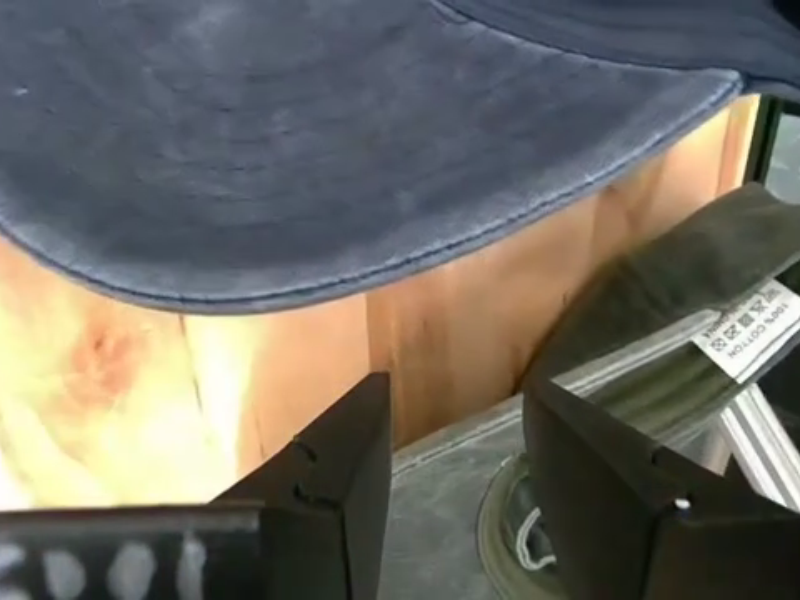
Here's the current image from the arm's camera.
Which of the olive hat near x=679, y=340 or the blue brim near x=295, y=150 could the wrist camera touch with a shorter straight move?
The blue brim.

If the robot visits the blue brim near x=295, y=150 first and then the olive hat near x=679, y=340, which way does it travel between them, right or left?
Right.

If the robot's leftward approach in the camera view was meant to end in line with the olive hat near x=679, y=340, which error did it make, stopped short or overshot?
Overshot.

